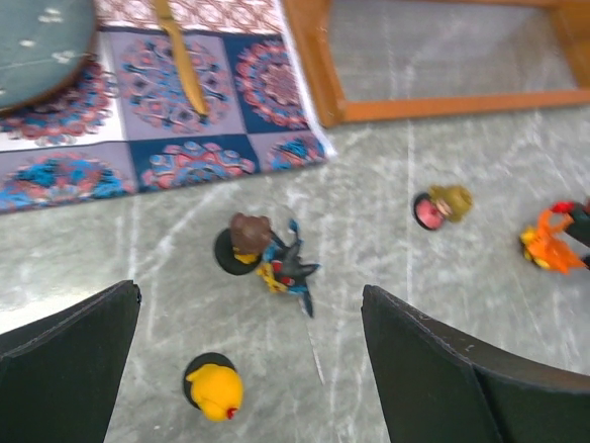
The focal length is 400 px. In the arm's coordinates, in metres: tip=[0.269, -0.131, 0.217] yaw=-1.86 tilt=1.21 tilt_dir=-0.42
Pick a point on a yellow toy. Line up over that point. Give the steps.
Yellow toy: at (213, 389)
Spot straight below the gripper: (179, 334)
Offset right in the image ≈ 0.020 m
Offset up in the image ≈ -0.042 m
Image right, in the arm's axes = (cos(yaw), sin(yaw)) = (cos(-1.86), sin(-1.86)) = (-0.285, -0.958)
Image up, in the arm's axes = (-sin(yaw), cos(yaw)) = (0.958, -0.285)
Move = offset right · image right + offset up · image up = 0.020 · (-0.285, -0.958) + (-0.042) · (0.958, -0.285) = (-0.046, -0.007) m
Target = tip + move = (0.269, -0.131) + (-0.046, -0.007) = (0.223, -0.138) m
Distance to move = √((-0.046)² + (-0.007)²) = 0.047 m
Lined up to begin with (within 0.02 m)? 0.047 ≥ 0.02, so no
